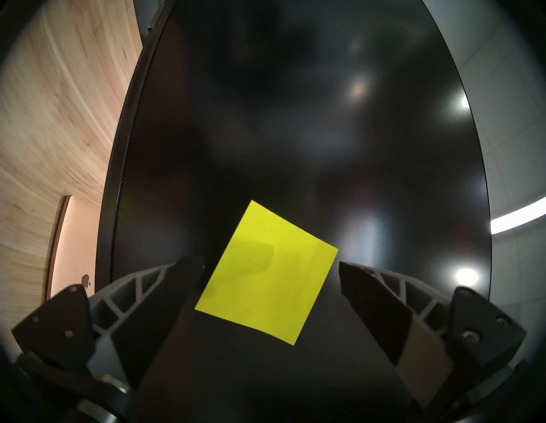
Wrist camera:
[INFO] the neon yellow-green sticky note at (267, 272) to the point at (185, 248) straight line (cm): 6.0
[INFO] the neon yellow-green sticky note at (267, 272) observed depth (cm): 14.5
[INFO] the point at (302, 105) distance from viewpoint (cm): 16.8
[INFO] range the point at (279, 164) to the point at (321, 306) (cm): 11.0
